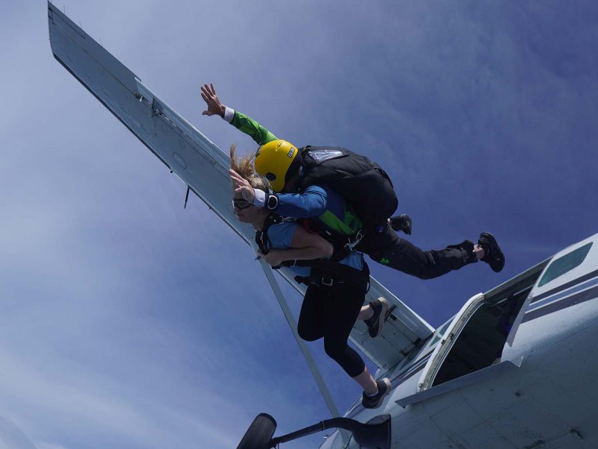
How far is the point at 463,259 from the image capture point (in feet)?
20.7

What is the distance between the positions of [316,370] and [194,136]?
399 centimetres

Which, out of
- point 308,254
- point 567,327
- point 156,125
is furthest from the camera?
point 156,125

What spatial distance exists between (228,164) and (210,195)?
0.98 m

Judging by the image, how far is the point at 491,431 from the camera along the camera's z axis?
444 centimetres

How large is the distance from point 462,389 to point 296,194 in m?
2.22

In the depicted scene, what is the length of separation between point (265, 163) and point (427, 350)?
3159 mm

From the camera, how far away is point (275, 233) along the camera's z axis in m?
4.99

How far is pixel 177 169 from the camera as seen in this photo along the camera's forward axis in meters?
8.98

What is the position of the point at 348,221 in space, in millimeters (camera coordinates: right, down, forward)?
(475, -25, 5148)

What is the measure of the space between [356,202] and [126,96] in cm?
563

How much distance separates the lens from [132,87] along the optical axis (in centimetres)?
901

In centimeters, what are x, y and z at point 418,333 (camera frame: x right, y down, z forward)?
(171, 156, 762)

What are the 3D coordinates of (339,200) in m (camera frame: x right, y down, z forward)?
(0.38, -0.23, 5.05)

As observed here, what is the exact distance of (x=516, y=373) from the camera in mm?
4139

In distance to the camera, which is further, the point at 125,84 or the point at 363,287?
the point at 125,84

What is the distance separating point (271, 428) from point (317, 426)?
1.94ft

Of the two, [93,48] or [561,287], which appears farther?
[93,48]

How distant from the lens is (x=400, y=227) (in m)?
6.35

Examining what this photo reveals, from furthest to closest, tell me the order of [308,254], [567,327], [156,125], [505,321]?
1. [156,125]
2. [505,321]
3. [308,254]
4. [567,327]

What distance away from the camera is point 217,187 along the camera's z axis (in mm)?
8716

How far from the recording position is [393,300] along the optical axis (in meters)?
7.72

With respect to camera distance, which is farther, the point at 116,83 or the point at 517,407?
the point at 116,83
